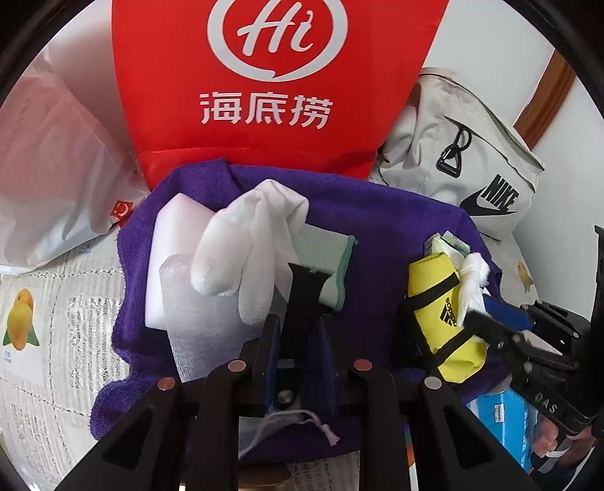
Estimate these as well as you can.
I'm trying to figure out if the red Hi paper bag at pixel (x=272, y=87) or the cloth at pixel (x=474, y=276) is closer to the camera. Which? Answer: The red Hi paper bag.
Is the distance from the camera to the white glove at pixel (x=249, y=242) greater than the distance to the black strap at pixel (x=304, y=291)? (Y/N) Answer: N
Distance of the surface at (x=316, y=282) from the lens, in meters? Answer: Approximately 0.139 meters.
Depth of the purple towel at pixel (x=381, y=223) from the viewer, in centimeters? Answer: Approximately 22.6 centimeters.
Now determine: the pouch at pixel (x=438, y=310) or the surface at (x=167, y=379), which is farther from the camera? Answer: I think the pouch at pixel (x=438, y=310).
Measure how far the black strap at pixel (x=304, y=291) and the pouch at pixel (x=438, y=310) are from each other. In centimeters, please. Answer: Estimated: 11.0 centimeters.
